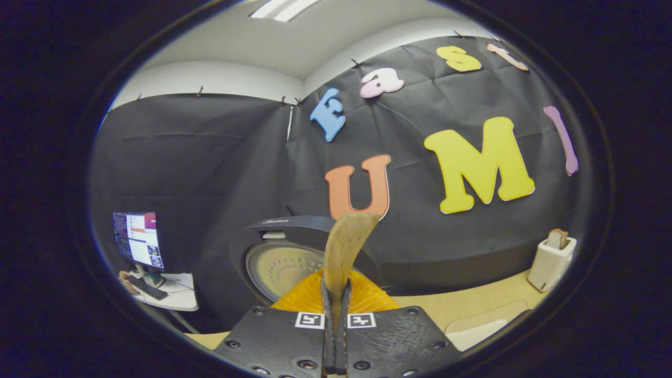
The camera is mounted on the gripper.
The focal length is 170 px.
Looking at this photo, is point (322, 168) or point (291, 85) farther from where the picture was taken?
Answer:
Point (291, 85).
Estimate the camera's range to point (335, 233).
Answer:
Estimated at 107 millimetres.
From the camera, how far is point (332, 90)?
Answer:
Depth: 868 millimetres.
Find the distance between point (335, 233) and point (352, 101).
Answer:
The distance is about 942 millimetres.
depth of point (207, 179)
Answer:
Its depth is about 762 millimetres.
